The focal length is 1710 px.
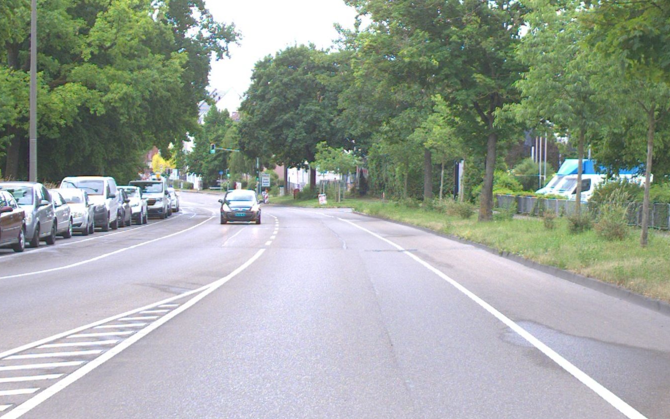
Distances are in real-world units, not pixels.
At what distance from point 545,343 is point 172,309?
5.53m

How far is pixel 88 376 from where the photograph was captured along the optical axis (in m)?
13.9

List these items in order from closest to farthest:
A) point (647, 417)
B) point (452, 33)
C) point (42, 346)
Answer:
point (647, 417) → point (42, 346) → point (452, 33)

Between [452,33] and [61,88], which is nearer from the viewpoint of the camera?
[452,33]

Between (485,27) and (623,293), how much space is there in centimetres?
3051

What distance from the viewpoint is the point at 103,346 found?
16.1m

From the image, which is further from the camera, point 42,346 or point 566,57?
point 566,57

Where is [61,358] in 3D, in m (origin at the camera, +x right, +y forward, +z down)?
(-2.41, 15.16, 1.30)

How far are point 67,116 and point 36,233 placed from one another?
37701 mm

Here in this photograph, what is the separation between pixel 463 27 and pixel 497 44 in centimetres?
218

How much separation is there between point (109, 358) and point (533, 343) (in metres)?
4.27

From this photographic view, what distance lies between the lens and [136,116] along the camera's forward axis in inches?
3012

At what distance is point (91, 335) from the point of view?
1734cm

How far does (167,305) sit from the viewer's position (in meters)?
21.5

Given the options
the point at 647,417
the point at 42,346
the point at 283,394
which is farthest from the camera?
the point at 42,346

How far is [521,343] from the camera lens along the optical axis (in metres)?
17.1

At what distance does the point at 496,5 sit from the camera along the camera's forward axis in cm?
5544

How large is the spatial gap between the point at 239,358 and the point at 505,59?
136ft

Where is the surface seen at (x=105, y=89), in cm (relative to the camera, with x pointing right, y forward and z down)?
(-1013, 7561, -527)

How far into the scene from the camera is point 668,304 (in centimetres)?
2099

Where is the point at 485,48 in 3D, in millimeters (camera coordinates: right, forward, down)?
(4837, 54986, -5158)

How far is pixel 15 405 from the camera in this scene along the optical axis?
1210cm

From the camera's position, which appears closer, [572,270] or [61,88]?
[572,270]
